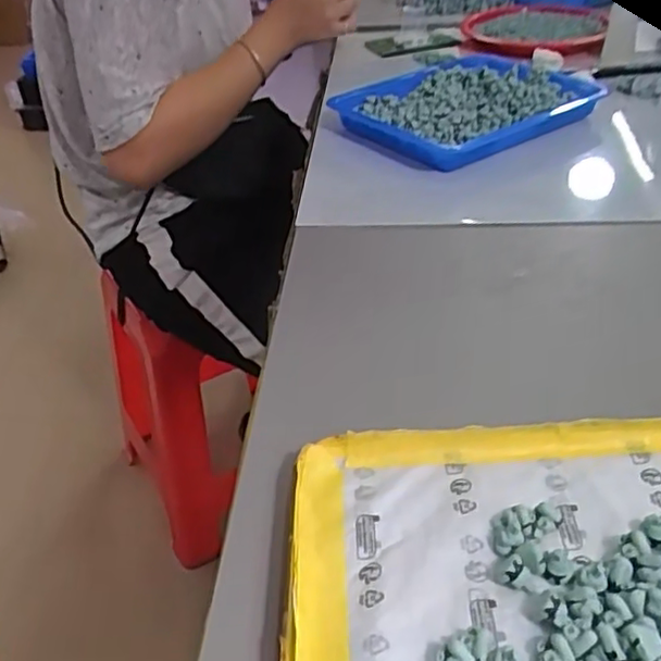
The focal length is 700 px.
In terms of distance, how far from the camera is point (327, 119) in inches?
26.14

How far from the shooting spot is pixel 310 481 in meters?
0.313

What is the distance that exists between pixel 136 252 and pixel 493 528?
738mm

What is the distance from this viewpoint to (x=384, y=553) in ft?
0.933

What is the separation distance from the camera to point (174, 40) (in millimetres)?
781

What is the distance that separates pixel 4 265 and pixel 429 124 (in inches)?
75.74

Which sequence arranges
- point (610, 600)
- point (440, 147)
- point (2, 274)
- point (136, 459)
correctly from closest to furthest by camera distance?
point (610, 600) → point (440, 147) → point (136, 459) → point (2, 274)

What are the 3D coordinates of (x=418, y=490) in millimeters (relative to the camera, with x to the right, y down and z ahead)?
(39, 71, 311)

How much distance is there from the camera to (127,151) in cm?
78.8

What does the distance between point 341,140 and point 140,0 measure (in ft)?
0.998

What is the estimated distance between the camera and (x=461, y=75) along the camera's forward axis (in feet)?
2.323

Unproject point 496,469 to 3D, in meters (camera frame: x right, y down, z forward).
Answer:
(0.075, 0.063, 0.319)

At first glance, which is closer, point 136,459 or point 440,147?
point 440,147

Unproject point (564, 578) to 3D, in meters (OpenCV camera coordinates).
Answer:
(0.089, 0.095, 0.268)

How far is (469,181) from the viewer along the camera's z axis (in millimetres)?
599

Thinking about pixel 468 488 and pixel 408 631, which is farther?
pixel 468 488

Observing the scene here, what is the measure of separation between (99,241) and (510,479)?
78.8 centimetres

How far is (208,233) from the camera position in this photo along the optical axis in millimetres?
936

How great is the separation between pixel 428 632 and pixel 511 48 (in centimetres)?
72.6

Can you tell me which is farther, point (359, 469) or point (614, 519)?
point (359, 469)

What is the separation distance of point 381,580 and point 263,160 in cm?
74.3

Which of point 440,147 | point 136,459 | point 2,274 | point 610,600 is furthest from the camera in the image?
point 2,274

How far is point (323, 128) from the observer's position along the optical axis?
661 mm
